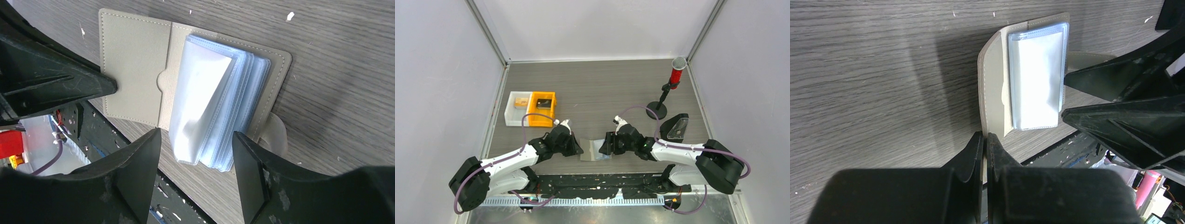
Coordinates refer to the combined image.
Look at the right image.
> Tell me the gap between the fingertips and the pale blue credit cards at (1035,79). Round it.
Around 8 cm, I'd say.
